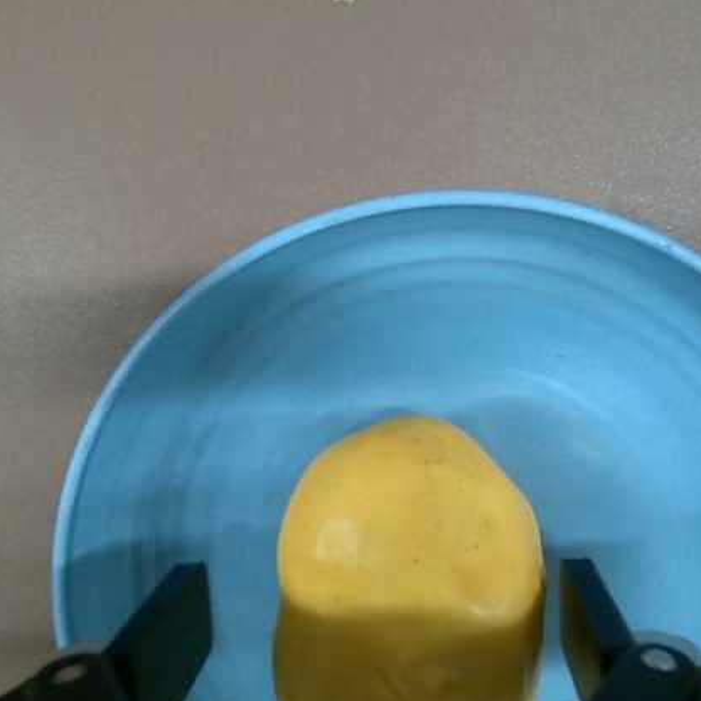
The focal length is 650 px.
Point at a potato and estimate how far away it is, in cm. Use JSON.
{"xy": [410, 588], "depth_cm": 12.2}
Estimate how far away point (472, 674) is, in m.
0.121
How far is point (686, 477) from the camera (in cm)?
15.8
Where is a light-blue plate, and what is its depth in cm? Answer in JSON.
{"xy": [678, 393], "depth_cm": 15.5}
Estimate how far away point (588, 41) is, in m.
0.156
